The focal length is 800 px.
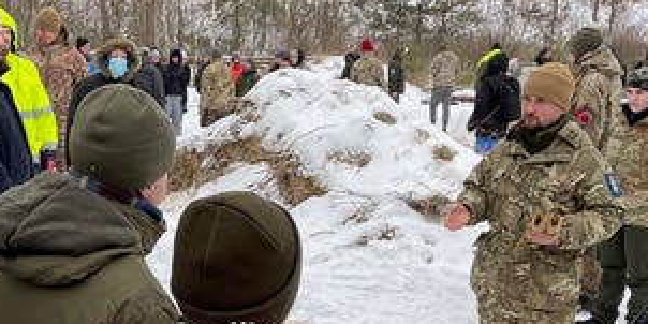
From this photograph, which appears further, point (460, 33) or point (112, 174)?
point (460, 33)

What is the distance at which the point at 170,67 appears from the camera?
14523 millimetres

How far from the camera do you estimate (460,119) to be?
60.1 feet

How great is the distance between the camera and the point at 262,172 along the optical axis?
855 centimetres

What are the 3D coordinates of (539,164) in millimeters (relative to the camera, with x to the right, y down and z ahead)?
(953, 10, 3817)

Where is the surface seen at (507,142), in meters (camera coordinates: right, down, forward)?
(0.85, -0.09, 3.97)

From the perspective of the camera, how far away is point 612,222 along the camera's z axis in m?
3.74

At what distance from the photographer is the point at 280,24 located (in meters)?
37.3

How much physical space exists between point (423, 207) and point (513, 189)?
11.8ft

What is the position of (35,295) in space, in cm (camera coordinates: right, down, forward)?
(-69, 32, 182)

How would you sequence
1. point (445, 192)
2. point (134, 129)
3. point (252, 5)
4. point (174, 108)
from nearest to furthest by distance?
point (134, 129)
point (445, 192)
point (174, 108)
point (252, 5)

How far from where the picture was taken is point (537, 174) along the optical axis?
12.5 feet

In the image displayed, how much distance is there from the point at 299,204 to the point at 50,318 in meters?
6.15

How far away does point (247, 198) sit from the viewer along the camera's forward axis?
156 centimetres

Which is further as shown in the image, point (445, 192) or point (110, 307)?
point (445, 192)

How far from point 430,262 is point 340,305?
1153mm

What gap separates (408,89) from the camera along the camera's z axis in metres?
25.5

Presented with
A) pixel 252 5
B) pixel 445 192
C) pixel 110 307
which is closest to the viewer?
pixel 110 307

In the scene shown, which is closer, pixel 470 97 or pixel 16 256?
pixel 16 256

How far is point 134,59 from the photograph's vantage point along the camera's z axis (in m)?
9.04

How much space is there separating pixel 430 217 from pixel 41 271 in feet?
19.1

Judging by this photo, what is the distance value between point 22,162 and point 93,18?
91.5ft

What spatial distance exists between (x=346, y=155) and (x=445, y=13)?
34.4 meters
